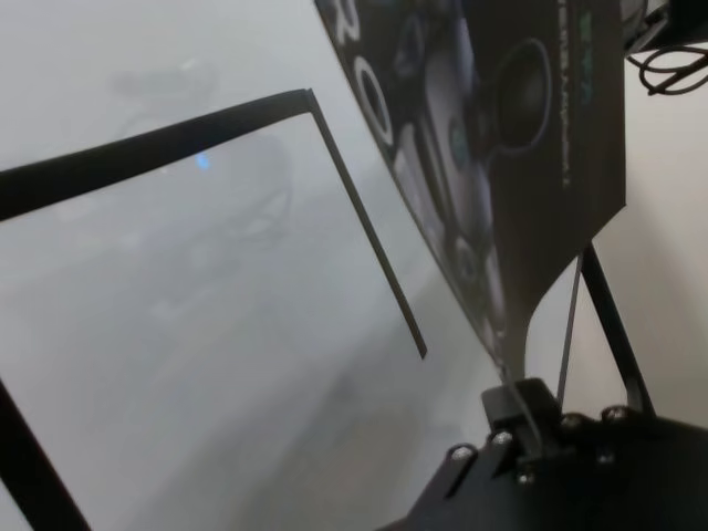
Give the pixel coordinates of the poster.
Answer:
(520, 145)

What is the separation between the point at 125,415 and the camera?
33.5 cm

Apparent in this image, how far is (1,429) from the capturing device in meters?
0.284
